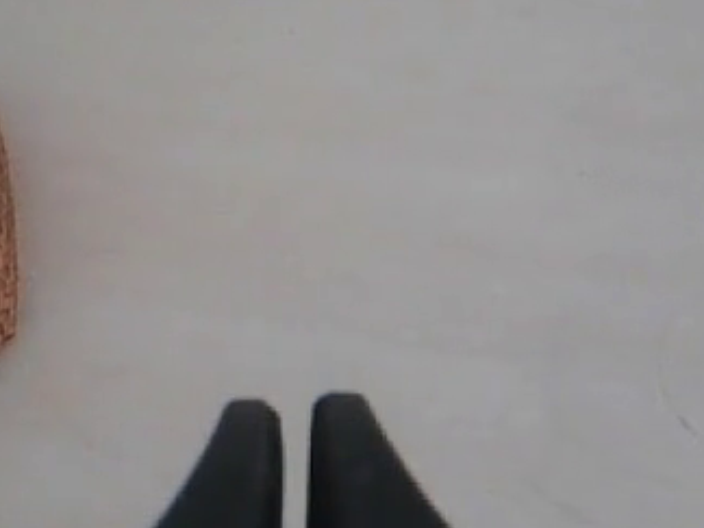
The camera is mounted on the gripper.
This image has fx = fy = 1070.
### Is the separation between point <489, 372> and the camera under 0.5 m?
Yes.

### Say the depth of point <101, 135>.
Approximately 0.45 m.

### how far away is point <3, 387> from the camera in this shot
Around 0.40 m.

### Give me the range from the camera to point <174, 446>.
Around 0.37 m.

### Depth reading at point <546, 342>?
Roughly 0.37 m from the viewpoint.

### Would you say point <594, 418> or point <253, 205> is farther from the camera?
Point <253, 205> is further away.

